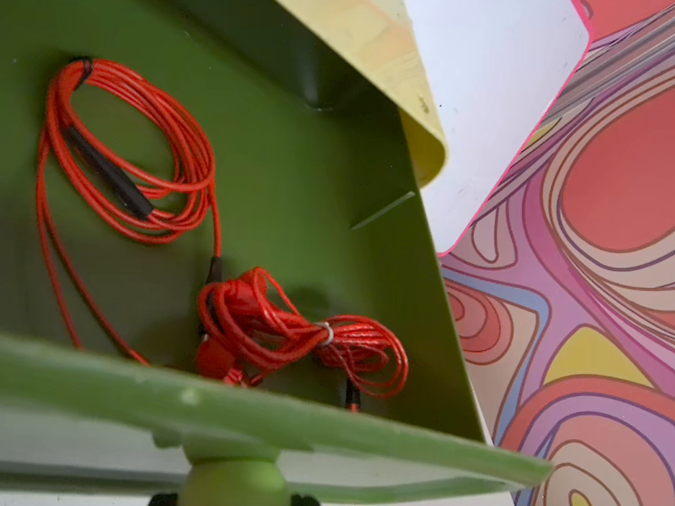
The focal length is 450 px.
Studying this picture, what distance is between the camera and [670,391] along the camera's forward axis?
0.607 meters

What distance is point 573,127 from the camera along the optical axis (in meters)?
0.719

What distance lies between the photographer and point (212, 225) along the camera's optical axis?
0.498 feet

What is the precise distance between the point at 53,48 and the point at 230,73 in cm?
7.4

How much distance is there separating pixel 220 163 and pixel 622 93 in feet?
2.273

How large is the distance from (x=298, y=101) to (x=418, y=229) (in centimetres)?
7.9

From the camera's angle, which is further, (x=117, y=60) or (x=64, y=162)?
(x=117, y=60)

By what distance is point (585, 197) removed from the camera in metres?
0.696

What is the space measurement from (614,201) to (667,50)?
0.183 metres

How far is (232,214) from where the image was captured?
0.521ft

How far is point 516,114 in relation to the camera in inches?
21.13

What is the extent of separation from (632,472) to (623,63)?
0.484 m

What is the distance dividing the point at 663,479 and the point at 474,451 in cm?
62.8

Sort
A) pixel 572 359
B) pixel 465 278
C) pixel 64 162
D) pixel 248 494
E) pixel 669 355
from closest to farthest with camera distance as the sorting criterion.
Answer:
pixel 248 494 → pixel 64 162 → pixel 669 355 → pixel 572 359 → pixel 465 278

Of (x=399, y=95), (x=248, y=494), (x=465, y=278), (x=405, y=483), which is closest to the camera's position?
(x=248, y=494)

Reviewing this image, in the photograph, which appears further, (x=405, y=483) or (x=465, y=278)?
(x=465, y=278)

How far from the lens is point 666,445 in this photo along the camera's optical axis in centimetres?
60.1

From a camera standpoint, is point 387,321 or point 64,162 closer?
point 64,162

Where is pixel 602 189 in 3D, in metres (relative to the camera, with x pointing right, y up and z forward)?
(0.345, 0.078, 0.685)

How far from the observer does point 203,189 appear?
14.5 cm

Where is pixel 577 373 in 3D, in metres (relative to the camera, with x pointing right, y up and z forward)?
(0.310, -0.152, 0.665)

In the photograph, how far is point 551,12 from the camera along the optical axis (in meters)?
0.464

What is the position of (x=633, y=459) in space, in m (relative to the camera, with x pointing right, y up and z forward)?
(0.351, -0.239, 0.617)
